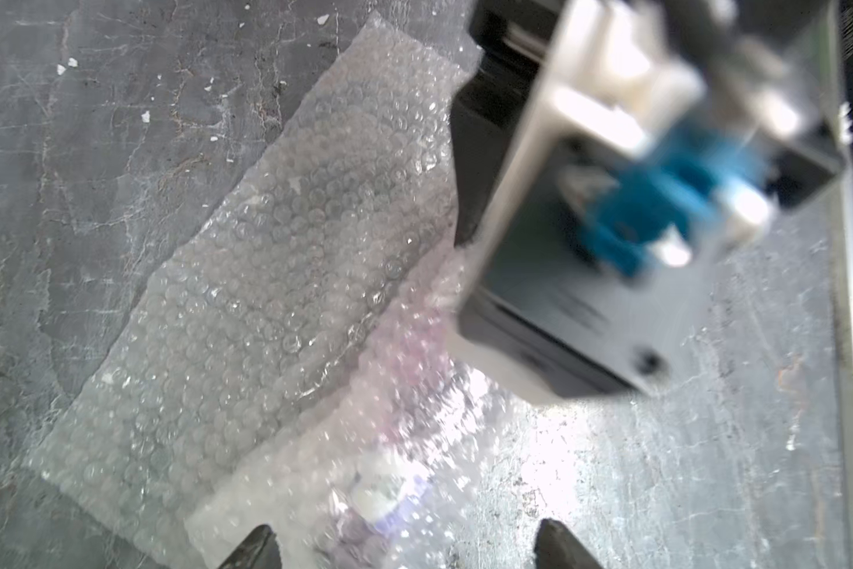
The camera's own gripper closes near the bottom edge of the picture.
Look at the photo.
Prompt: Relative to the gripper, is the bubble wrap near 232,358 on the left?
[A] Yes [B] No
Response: [A]

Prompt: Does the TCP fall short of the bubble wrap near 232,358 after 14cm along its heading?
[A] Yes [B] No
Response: [B]

